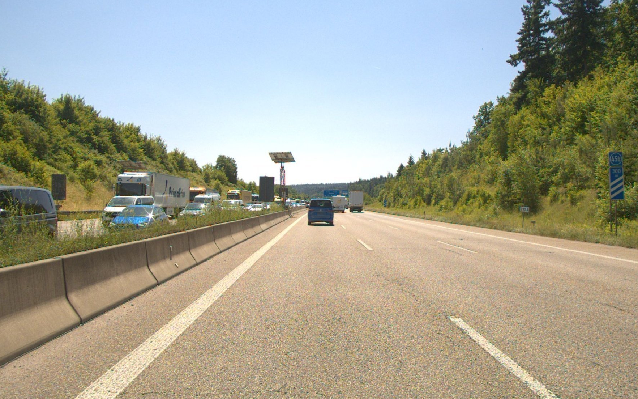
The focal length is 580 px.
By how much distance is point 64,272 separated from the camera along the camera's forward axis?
23.7 feet

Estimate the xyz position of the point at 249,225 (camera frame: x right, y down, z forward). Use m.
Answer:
(-3.18, 1.13, 26.82)

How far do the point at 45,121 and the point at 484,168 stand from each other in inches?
2263

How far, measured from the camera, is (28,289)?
6284mm

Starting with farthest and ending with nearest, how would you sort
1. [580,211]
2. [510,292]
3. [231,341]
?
[580,211] > [510,292] > [231,341]

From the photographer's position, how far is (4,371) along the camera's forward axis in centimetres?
525

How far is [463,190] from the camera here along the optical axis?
74622 millimetres

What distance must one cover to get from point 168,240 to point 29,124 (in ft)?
212

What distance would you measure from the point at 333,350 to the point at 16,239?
448cm

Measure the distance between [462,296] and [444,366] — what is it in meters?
4.37

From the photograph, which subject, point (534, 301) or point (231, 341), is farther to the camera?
point (534, 301)

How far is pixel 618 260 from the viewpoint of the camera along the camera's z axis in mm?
16210

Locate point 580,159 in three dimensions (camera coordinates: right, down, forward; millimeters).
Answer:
(20739, -3041, 45909)

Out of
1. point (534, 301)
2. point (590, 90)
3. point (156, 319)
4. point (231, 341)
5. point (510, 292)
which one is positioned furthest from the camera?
point (590, 90)

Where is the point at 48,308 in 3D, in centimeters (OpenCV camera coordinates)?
(-305, 117, 664)

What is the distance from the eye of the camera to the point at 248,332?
6.92m

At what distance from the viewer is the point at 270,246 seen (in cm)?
2033

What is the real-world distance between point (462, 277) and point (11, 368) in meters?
9.12

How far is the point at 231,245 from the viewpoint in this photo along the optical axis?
19679mm

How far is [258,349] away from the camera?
6047 mm

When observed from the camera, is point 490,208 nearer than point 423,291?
No

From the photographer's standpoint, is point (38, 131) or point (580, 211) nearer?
point (580, 211)

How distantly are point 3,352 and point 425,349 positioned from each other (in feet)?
13.4
